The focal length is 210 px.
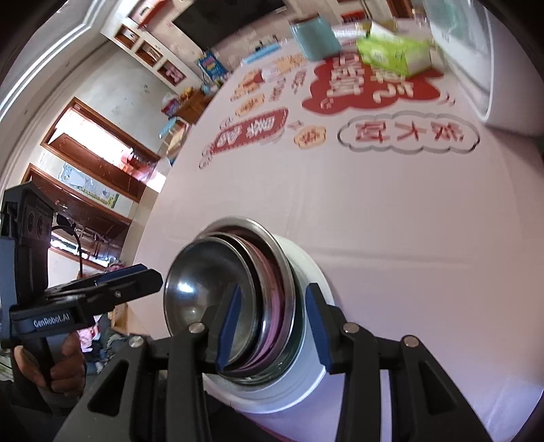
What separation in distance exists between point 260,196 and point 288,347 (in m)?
0.216

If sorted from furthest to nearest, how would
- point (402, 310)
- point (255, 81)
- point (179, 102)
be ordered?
point (179, 102)
point (255, 81)
point (402, 310)

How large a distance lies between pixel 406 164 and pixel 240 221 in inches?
8.10

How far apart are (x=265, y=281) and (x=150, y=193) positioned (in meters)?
3.231

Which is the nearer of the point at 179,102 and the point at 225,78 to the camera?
the point at 225,78

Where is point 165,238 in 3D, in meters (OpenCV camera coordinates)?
(-0.238, 0.008, 0.420)

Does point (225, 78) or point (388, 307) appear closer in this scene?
point (388, 307)

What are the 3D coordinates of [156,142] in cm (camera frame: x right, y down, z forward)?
(-205.9, -163.7, 301.4)

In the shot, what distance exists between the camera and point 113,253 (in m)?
2.814

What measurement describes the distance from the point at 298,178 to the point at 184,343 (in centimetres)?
25.8

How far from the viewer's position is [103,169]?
250.6cm

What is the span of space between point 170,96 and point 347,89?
2600 mm

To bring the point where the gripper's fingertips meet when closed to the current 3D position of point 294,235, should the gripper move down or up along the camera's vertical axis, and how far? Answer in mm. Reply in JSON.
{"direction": "up", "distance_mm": 35}

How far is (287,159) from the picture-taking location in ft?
1.014

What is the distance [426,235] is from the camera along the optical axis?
0.555 ft

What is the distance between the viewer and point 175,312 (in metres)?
0.173

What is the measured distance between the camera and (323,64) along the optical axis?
15.11 inches

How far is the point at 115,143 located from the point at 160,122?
0.933 metres

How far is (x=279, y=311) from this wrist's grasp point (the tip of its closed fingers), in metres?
0.019

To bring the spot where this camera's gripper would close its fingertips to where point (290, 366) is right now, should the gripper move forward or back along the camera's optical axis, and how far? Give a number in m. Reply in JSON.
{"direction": "forward", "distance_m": 0.034}

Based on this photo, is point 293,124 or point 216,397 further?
point 293,124

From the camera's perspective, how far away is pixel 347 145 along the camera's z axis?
26.0cm

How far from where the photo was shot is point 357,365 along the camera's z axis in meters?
0.056

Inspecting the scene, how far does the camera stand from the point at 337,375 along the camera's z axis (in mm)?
163

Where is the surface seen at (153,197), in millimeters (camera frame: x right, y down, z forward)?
(-1688, -521, 2565)

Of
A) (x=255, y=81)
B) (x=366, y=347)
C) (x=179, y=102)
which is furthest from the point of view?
(x=179, y=102)

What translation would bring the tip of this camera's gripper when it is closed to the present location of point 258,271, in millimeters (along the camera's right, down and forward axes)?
(-11, -11, 15)
